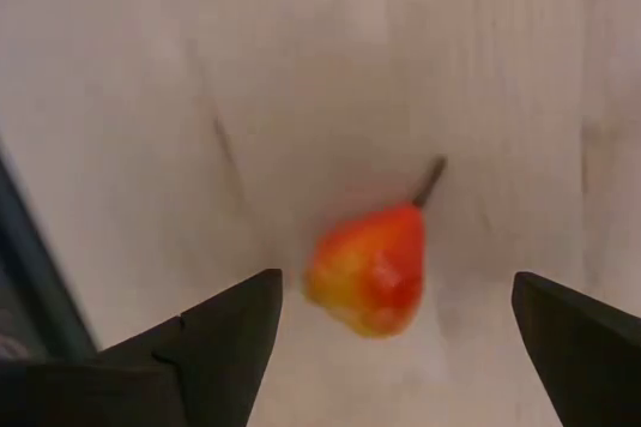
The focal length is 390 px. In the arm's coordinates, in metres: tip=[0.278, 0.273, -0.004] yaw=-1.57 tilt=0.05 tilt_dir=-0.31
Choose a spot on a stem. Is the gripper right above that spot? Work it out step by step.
Stem: pixel (430, 181)
Where the gripper would land: (406, 284)
Offset right in the picture ≈ 0.006 m
Offset up in the picture ≈ 0.028 m
Picture right, in the arm's axes = (cos(yaw), sin(yaw)) = (cos(-1.57), sin(-1.57)) = (0.001, -1.000)
Picture up, in the arm's axes = (-sin(yaw), cos(yaw)) = (1.000, 0.001)
Move = offset right × picture right + offset up × picture up = 0.006 × (0.001, -1.000) + 0.028 × (1.000, 0.001) = (0.028, -0.006) m
New position = tip + move = (0.278, 0.273) + (0.028, -0.006) = (0.306, 0.267) m
Distance to move = √(0.028² + (-0.006)²) = 0.029 m
Lined up (within 0.02 m)? 0.029 ≥ 0.02, so no
